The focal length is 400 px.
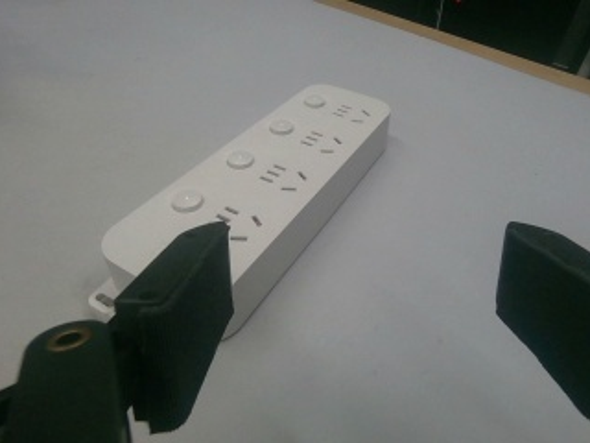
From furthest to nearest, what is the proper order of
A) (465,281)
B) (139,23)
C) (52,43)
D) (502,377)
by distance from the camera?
(139,23) → (52,43) → (465,281) → (502,377)

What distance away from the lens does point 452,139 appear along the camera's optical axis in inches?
12.29

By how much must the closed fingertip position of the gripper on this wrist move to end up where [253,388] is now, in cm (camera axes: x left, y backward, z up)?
(3.3, -5.4, -6.2)

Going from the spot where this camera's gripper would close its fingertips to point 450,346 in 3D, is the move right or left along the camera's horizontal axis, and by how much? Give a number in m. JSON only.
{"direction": "right", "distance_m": 0.056}

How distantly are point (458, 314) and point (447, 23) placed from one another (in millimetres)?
2132

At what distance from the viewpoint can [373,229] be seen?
235 millimetres

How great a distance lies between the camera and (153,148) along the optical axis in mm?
290

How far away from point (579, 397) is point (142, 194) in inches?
9.38

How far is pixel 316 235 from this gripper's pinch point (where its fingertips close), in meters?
0.118

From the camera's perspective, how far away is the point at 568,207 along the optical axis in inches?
10.07

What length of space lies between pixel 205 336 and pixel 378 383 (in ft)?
0.360

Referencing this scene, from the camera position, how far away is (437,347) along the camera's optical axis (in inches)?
7.07

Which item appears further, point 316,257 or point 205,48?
point 205,48

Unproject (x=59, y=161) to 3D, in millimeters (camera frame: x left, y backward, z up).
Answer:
(156, -275, 40)

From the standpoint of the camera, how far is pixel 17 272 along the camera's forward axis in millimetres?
207

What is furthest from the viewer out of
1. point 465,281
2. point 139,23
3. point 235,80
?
point 139,23

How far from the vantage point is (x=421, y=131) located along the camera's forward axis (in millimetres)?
318

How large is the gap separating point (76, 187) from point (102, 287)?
95mm

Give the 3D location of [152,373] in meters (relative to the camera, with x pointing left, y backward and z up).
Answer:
(0.024, -0.069, -0.025)

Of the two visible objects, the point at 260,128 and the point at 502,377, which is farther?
the point at 260,128

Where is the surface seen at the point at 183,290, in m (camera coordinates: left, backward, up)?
(0.019, -0.072, -0.012)

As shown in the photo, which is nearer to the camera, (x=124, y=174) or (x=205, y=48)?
(x=124, y=174)

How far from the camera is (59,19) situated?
1.559ft

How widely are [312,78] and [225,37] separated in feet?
0.457

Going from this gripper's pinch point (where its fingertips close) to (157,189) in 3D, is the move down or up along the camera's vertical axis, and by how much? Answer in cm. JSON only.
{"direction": "up", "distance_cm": 2.7}

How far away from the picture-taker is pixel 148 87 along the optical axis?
14.15 inches

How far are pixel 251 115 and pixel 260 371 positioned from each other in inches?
8.65
